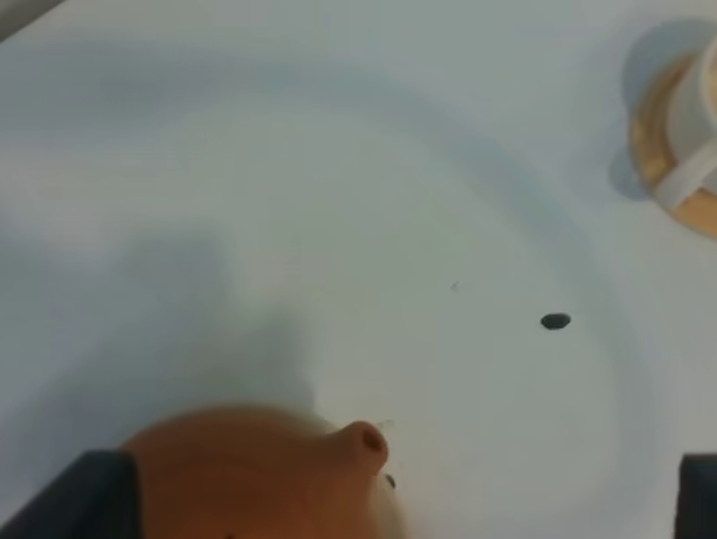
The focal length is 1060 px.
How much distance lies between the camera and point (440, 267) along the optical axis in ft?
1.166

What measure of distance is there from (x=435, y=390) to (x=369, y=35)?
12.8 cm

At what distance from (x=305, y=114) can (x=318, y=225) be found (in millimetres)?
41

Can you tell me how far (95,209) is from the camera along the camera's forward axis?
0.357 meters

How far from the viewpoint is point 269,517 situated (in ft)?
0.899

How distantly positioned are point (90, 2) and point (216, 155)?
73mm

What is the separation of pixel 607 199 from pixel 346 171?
9.0 centimetres

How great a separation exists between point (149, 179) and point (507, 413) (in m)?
0.142

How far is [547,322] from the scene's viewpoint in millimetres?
351

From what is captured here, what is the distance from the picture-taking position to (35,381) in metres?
0.340

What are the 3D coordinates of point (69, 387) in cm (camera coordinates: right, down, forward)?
(-9.1, 3.7, 34.0)

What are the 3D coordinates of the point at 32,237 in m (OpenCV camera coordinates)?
(-0.107, -0.011, 0.354)

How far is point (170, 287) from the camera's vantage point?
35.0 cm

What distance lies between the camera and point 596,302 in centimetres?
35.4

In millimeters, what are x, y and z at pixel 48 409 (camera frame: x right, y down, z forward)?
(-96, 43, 338)

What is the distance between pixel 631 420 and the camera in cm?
34.3

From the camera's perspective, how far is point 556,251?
35.8 centimetres

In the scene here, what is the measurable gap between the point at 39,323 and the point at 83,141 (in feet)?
0.210
